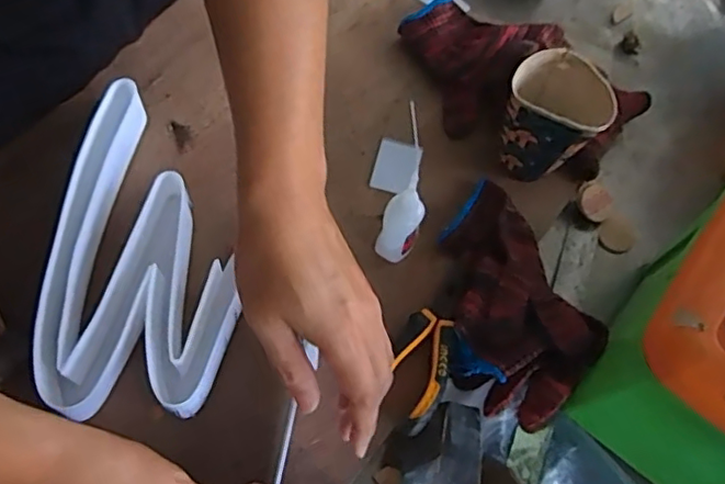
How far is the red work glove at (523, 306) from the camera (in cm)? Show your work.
Opposite edges: (442, 231), (567, 400)
True size ~ 16.8 cm
Size in pixels = sqrt((567 - 442)**2 + (400 - 231)**2) = 210 px
Focal length ~ 620 px
Depth = focal length * true size / size in pixels = 620 * 16.8 / 210 = 49.6 cm
